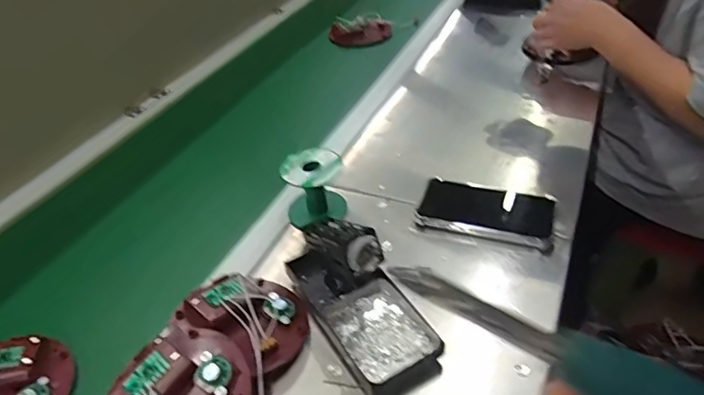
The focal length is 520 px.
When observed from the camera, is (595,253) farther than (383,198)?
Yes

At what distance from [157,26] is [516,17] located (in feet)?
2.76

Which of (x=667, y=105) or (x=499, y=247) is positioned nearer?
(x=499, y=247)

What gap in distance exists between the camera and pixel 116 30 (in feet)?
4.18

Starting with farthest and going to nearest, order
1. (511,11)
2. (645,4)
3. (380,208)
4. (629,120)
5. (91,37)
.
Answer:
(91,37), (511,11), (645,4), (629,120), (380,208)

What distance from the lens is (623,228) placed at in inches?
37.61

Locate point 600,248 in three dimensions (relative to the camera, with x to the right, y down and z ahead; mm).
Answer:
(492, 102, 1029)

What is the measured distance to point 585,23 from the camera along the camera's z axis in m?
0.80

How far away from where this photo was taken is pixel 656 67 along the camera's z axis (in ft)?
2.38

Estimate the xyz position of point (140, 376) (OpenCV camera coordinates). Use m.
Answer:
(-0.169, 0.143, 0.415)

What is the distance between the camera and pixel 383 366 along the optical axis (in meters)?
0.44

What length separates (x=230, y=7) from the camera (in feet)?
4.06

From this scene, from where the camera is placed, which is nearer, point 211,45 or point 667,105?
point 667,105

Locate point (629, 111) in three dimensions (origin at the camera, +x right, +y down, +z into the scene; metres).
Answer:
(0.458, -0.143, 0.859)

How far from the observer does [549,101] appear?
0.84 meters

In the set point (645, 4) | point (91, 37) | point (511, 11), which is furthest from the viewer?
point (91, 37)

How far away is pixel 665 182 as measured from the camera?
0.83 m

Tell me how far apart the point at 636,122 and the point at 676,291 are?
0.75 meters

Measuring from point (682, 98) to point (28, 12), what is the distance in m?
1.34

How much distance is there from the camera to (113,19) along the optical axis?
1.26 meters

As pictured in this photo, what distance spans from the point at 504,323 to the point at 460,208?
0.30 meters

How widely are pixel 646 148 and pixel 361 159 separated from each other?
486 mm

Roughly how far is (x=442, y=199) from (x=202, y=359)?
0.31m
